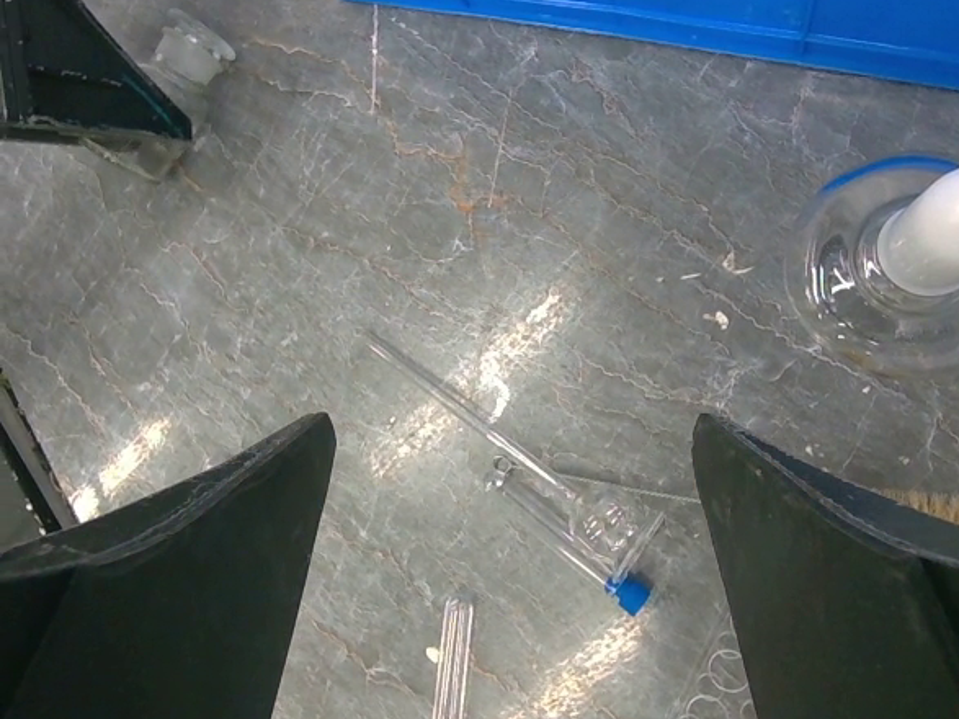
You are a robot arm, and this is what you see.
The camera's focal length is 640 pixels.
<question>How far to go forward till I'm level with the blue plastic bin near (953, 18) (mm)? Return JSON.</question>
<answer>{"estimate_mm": 145}</answer>
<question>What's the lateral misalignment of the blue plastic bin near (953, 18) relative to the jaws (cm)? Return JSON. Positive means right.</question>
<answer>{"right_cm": 15.3}</answer>
